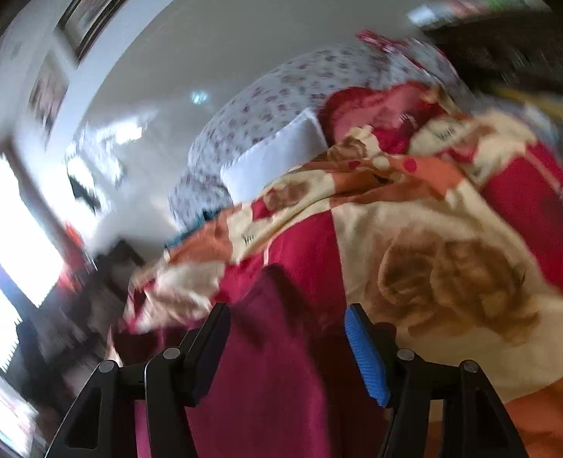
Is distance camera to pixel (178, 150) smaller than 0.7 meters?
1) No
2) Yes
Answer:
1)
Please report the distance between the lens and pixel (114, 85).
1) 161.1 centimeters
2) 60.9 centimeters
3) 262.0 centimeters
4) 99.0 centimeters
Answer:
4)
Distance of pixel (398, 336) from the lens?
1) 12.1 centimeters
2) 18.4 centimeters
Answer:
2)
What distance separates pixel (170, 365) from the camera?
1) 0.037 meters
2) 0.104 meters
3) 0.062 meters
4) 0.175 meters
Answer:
3)
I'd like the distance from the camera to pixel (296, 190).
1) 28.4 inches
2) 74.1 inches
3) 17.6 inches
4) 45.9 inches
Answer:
3)
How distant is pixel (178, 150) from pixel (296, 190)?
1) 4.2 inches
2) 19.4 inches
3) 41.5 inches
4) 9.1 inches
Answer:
3)
